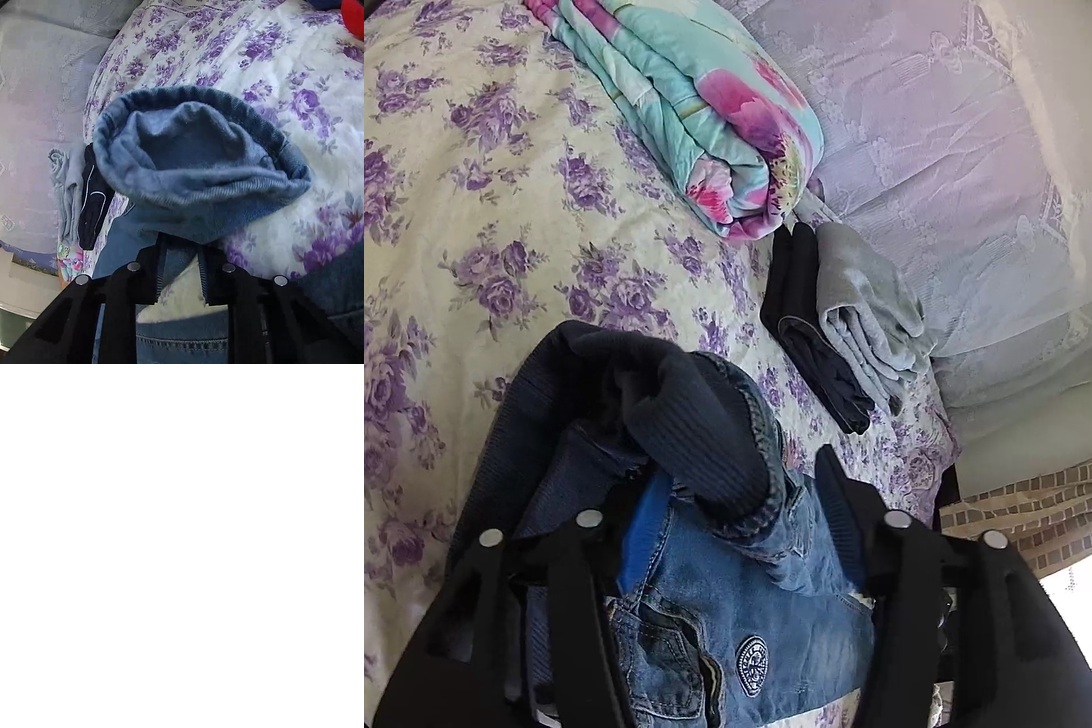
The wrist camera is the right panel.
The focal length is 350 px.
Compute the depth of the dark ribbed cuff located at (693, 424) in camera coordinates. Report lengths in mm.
Somewhere near 91 mm.

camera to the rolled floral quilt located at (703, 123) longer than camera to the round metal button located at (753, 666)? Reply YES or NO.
YES.

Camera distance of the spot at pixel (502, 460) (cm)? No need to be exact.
Estimated at 11 cm.

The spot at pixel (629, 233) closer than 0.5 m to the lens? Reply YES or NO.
YES.

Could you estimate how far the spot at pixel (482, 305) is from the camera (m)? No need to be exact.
I'd estimate 0.12 m.

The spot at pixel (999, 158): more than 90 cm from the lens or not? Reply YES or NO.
NO.

